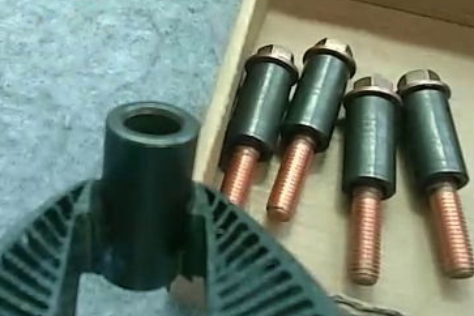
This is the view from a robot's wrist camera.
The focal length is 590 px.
(1) What's your best estimate of how long the black sleeve at <150, 150> is? In millimeters, please. Leave out the unit.
Solution: 38
(2) Before I do anything, I need to know how wide the black sleeve at <150, 150> is. In millimeters, please. Leave out the unit.
Solution: 18
(3) What's the distance from my viewpoint to the black sleeve at <150, 150>? In millimeters, please. Leave out the unit.
Solution: 110
